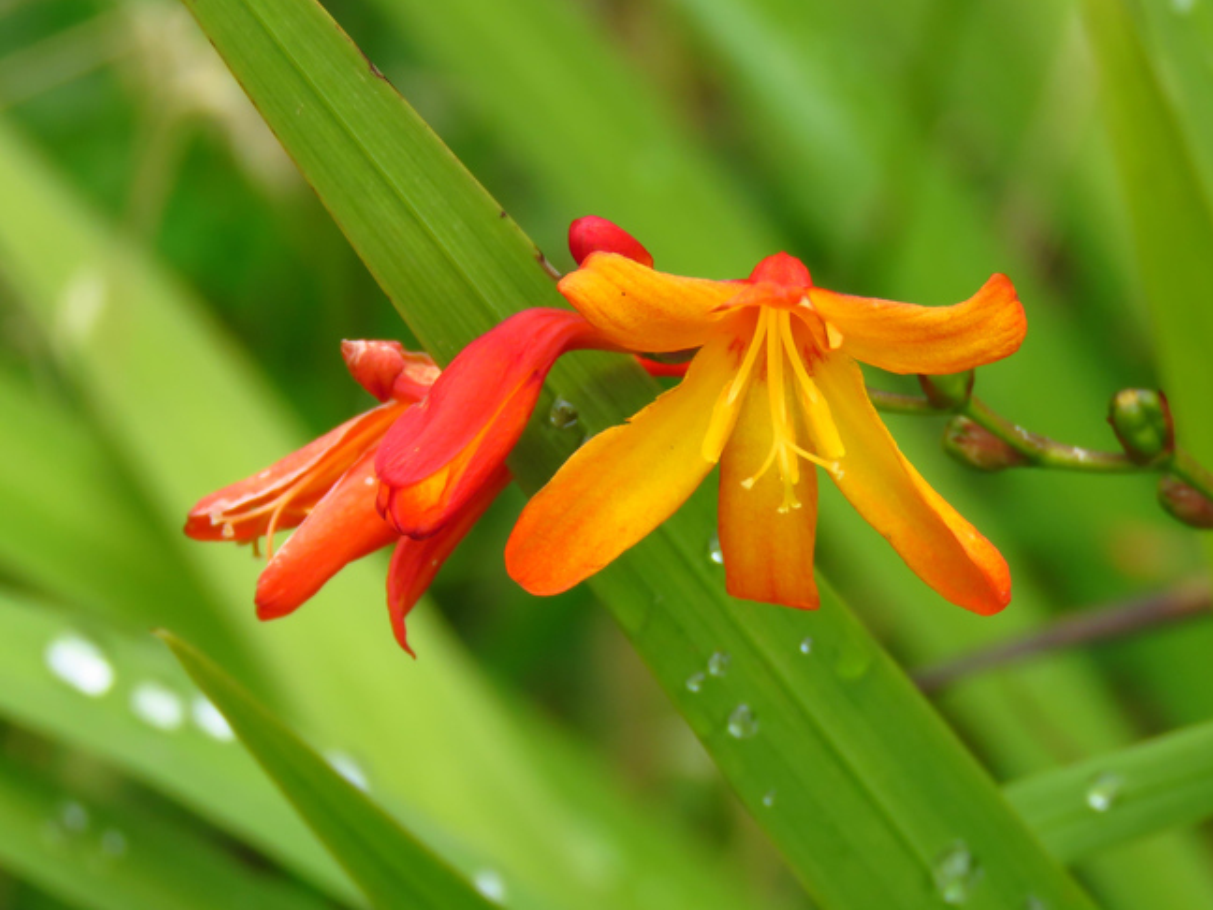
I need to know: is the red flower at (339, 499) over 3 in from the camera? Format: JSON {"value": true}
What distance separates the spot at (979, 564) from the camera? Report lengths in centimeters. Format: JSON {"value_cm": 13}
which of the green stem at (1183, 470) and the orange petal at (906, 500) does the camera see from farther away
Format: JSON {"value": "green stem"}
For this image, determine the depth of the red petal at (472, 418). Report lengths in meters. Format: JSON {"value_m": 0.13}
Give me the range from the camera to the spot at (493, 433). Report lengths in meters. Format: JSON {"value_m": 0.13}
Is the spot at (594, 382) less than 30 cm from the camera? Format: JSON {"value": true}
